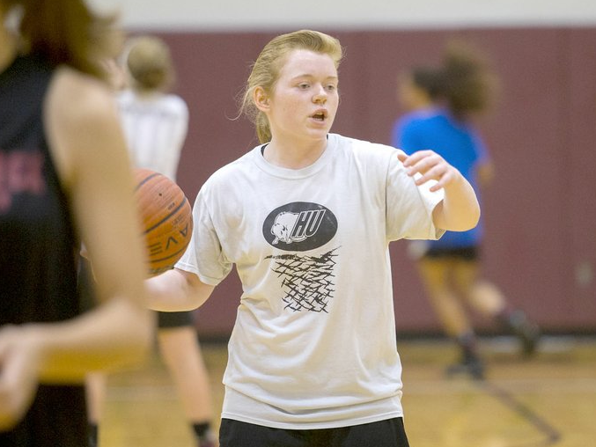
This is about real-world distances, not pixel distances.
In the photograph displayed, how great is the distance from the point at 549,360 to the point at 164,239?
10.6 meters

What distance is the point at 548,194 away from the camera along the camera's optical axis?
16483 millimetres

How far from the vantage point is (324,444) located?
496cm

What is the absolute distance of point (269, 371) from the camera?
5.06m

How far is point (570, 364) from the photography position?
1500 centimetres

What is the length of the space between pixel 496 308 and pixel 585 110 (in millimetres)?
3106

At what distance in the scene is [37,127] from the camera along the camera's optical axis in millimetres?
2674

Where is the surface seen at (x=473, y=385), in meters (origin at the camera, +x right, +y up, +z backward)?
(1.15, -1.07, -13.45)

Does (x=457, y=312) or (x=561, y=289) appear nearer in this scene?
(x=457, y=312)

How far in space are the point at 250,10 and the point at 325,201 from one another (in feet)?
39.0

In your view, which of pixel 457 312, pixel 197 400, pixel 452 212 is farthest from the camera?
pixel 457 312

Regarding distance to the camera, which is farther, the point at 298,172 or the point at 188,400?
the point at 188,400

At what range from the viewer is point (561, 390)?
43.0 feet

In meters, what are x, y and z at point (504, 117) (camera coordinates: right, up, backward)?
(1.67, 0.86, -16.58)

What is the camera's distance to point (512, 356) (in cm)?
1574

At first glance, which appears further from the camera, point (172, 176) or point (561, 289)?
point (561, 289)

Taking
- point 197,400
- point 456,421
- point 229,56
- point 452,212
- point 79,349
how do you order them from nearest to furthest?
point 79,349 < point 452,212 < point 197,400 < point 456,421 < point 229,56

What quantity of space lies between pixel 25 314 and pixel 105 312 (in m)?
0.22

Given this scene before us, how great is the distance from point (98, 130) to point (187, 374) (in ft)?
20.7

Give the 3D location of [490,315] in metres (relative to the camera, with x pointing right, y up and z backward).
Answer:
(1.33, -0.63, -14.10)

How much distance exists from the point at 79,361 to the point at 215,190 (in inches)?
113

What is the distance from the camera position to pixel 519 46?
16558mm

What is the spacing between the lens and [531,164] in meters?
16.5
